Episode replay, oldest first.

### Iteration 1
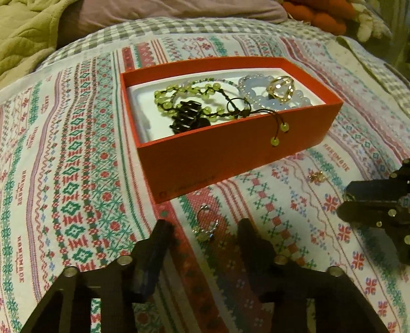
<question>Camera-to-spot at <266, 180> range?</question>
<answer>Around 14 centimeters.</answer>
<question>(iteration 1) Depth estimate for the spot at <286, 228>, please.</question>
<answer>Roughly 12 centimeters from the viewpoint.</answer>
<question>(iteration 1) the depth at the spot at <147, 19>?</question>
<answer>Maybe 29 centimeters.</answer>

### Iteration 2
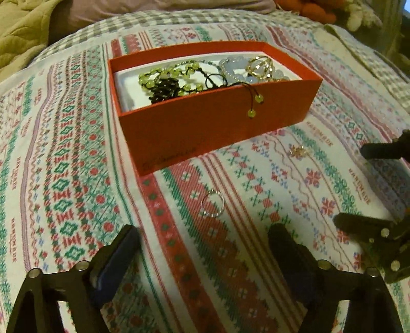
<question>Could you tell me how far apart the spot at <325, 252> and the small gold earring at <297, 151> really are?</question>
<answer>I'd say 9 centimeters.</answer>
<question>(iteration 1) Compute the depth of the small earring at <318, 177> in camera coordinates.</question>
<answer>About 14 centimeters from the camera.</answer>
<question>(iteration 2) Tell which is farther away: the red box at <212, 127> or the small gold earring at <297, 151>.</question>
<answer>The small gold earring, I'd say.</answer>
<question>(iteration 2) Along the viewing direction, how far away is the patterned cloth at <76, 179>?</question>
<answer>Somewhere near 12 centimeters.</answer>
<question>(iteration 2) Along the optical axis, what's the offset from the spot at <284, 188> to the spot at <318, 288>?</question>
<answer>About -8 centimeters.</answer>
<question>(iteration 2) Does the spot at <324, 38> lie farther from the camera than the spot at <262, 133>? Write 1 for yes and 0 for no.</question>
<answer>1</answer>
